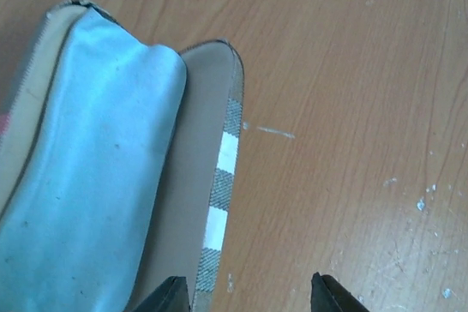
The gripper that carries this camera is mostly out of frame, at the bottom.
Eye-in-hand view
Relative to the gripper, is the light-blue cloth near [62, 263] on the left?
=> Yes
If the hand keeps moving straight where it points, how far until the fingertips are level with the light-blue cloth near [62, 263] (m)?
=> Looks like 0.043 metres.
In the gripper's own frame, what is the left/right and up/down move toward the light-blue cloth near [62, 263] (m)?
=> The gripper should go 0.082 metres left and 0.025 metres down.
